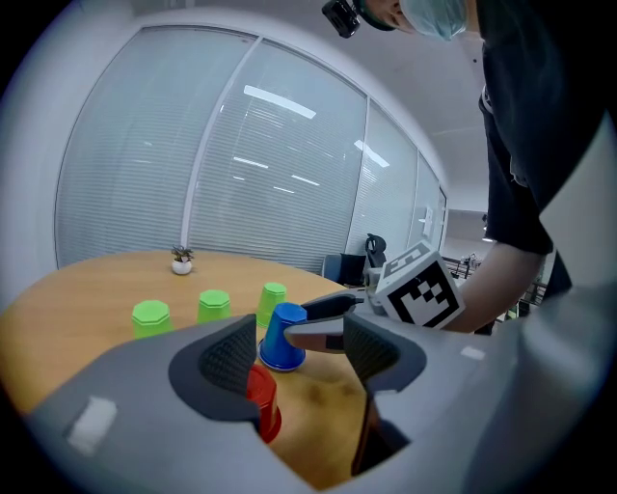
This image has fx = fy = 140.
Find the depth of the point at column 211, row 212.
Answer:
It's roughly 69.4 centimeters from the lens.
Which object has the greater depth, the point at column 366, row 365 or the point at column 233, row 216?
Answer:
The point at column 233, row 216 is further away.
Compare the point at column 293, row 141 with the point at column 211, row 271: which one is closer to the camera?
Answer:
The point at column 211, row 271, it seems.
Between the point at column 186, row 234 and the point at column 287, row 115, what's closest to the camera?
Answer:
the point at column 186, row 234
Let me check the distance from the point at column 211, row 271 to the point at column 366, row 365.
Answer:
My estimate is 54.8 centimeters.
Estimate the true distance between the point at column 233, row 216 and the point at column 287, row 115.
Answer:
~73.8 centimeters
